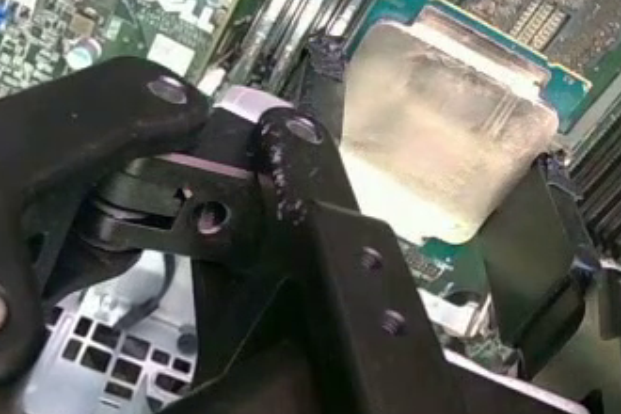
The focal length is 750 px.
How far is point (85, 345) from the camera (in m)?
0.310
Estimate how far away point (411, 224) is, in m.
0.159
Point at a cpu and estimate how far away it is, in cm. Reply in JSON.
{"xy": [441, 127], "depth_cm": 14.5}
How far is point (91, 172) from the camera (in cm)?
8.6
